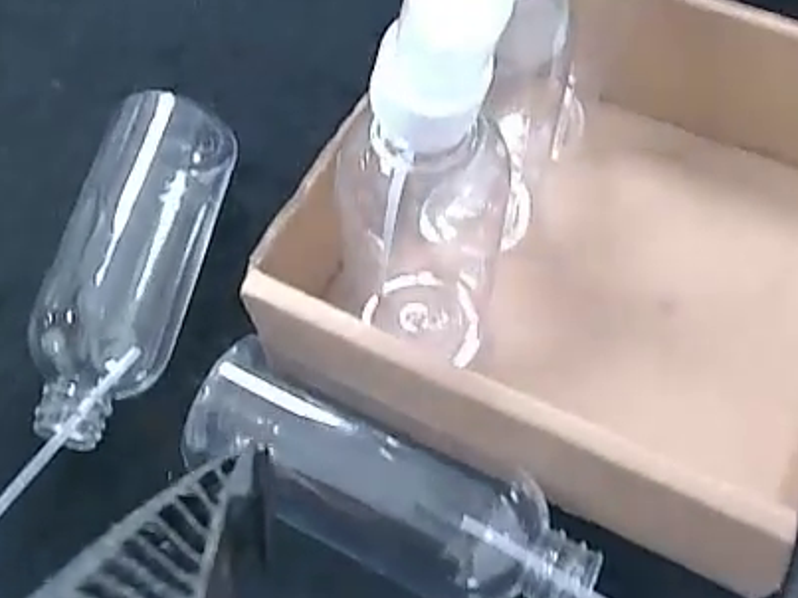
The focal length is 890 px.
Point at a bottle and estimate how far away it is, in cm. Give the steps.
Location: (369, 496)
Opposite edges: (197, 394), (565, 587)
Size in the image = √((565 − 197)² + (587 − 394)²) = 416 px
Actual size ≈ 11.4 cm
Depth = focal length × actual size / size in the image = 890 × 11.4 / 416 = 24.4 cm
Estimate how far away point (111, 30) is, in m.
0.357
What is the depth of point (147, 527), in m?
0.107
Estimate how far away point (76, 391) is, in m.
0.263
